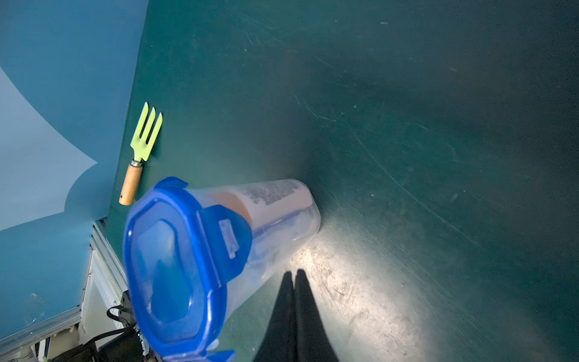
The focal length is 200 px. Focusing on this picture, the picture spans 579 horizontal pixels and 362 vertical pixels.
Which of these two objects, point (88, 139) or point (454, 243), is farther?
point (88, 139)

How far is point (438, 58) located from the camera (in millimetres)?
167

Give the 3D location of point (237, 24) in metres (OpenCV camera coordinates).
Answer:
(-0.073, -0.185, 0.279)

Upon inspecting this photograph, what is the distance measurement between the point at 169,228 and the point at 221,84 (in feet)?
0.80

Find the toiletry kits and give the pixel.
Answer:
(270,197)

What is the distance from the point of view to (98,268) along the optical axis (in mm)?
529

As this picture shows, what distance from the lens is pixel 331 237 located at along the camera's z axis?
0.21 meters

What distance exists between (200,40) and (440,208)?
37.7 centimetres

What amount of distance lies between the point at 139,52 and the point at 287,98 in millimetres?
391

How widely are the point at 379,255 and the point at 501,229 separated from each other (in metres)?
0.09

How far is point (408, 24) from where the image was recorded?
0.18m

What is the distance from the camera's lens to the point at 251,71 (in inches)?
10.51

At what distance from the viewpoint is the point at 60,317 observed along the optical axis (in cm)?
57.4

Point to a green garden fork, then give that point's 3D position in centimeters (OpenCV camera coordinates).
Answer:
[141,150], at (-29.3, -3.4, 39.9)

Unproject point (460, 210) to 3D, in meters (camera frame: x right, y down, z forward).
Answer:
(0.135, 0.031, 0.161)

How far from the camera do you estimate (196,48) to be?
32.4 cm

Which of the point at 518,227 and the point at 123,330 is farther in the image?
the point at 123,330

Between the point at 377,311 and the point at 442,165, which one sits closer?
the point at 442,165

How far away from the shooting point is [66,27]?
13.74 inches
